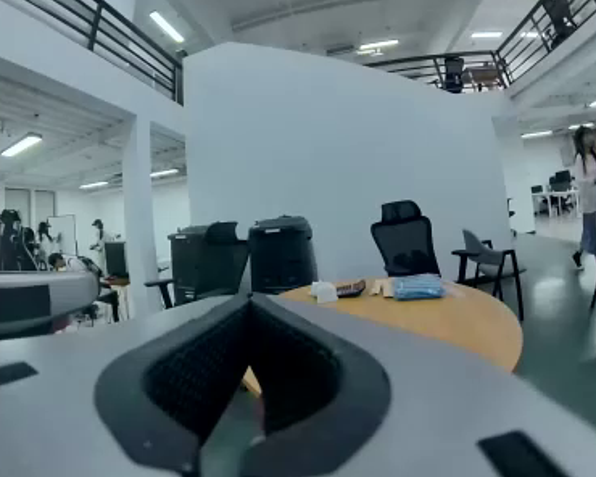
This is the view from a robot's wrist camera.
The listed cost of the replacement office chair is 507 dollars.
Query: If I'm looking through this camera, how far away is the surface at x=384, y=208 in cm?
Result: 186 centimeters
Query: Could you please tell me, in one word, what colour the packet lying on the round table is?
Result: Blue
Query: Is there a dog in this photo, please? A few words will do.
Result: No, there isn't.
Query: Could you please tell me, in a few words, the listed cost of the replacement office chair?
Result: 507 dollars
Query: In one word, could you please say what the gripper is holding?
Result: Nothing
